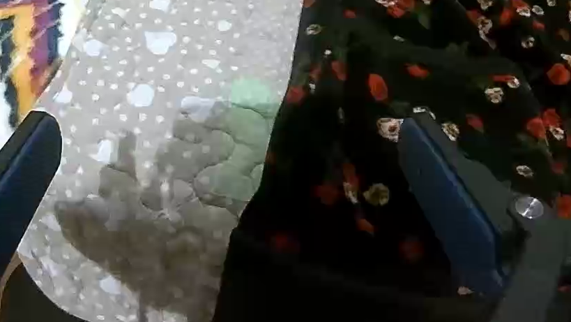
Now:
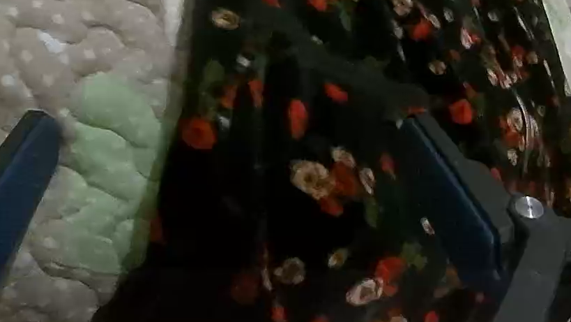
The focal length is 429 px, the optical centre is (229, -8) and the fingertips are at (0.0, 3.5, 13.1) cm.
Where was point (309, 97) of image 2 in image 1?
[388, 73]
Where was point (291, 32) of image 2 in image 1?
[364, 30]
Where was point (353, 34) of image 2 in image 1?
[431, 29]
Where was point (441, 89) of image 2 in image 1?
[536, 60]
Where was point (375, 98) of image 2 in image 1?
[456, 72]
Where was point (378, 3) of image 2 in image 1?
[450, 2]
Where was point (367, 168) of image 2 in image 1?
[451, 123]
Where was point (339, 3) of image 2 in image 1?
[416, 10]
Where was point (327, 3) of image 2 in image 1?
[404, 11]
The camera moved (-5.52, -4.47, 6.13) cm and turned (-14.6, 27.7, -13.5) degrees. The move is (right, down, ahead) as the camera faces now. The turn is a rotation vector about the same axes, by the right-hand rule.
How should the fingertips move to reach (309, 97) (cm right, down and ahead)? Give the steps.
Same point in image 1: (388, 73)
Lens distortion: small
Corrected for the turn = (388, 73) rotated by (14.6, -27.7, 13.5) degrees = (164, -31)
Disparity in x = 164 - 309 = -145 px
Pixels from centre = 164 - 229 = -65 px
Depth = (focal length * move right - pixels from centre * move ahead) / disparity = (429 * (-5.52) - (-65) * 6.13) / (-145) = (-2368.08 - (-398.45)) / (-145) = -1969.63 / (-145) = 13.6 cm
Right of the camera = (x - centre x) * depth / focal length = (309 - 229) * 13.6 / 429 = 2.5 cm
Down from the camera = (y - centre y) * depth / focal length = (97 - (-8)) * 13.6 / 429 = 3.3 cm
From the fingertips = (right, down, depth) - fingertips = (2.5, 3.3, 13.6) - (0.0, 3.5, 13.1) = (2.5, -0.2, 0.5) cm
Would closing now pinch that exact spot? maybe
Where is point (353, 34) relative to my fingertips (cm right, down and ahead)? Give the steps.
Same point in image 1: (431, 29)
Lens distortion: too large to triangulate
Depth by eye ~ 17.9 cm
Right of the camera = (x - centre x) * depth / focal length = (353 - 229) * 17.9 / 429 = 5.2 cm
Down from the camera = (y - centre y) * depth / focal length = (34 - (-8)) * 17.9 / 429 = 1.8 cm
From the fingertips = (right, down, depth) - fingertips = (5.2, 1.8, 17.9) - (0.0, 3.5, 13.1) = (5.2, -1.7, 4.8) cm
Would closing now pinch that exact spot? no
